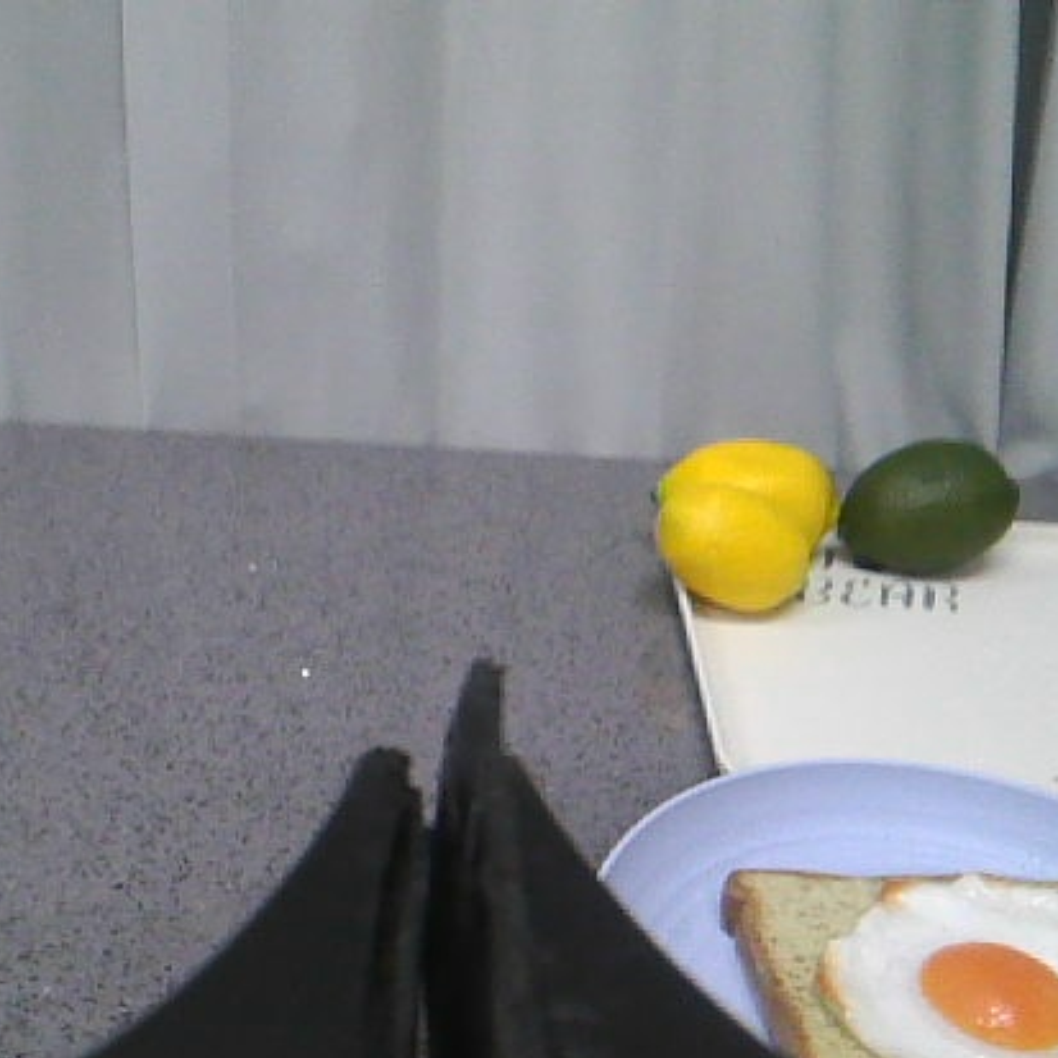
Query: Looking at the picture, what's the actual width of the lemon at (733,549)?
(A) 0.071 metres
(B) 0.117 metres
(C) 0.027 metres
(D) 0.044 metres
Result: (A) 0.071 metres
